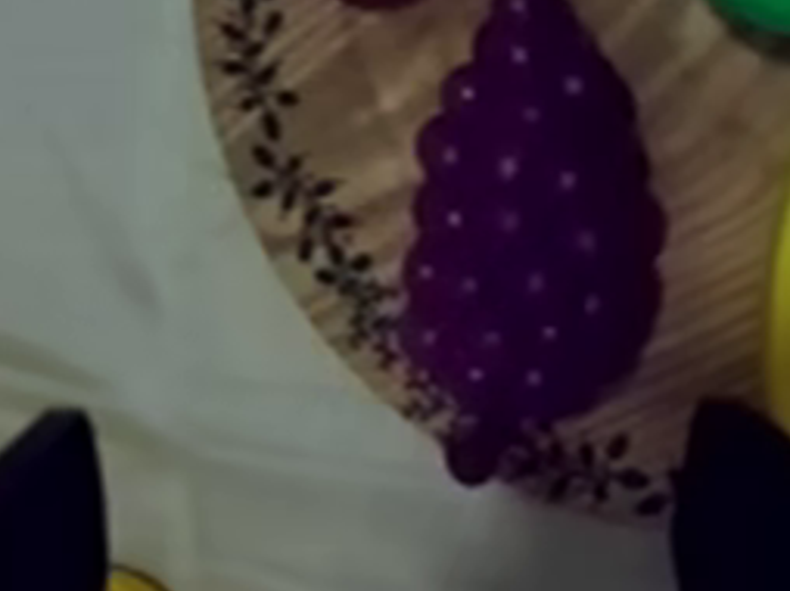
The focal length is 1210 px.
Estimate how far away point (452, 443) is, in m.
0.336
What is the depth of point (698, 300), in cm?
33.0
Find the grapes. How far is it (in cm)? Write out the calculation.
Pixel: (536, 216)
Endpoints: (411, 218), (663, 233)
Size in pixels = √((663 − 411)² + (233 − 218)²) = 252 px
True size ≈ 6.9 cm
Depth = focal length × true size ÷ size in pixels = 1210 × 6.9 ÷ 252 = 33.1 cm
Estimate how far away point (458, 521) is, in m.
0.378
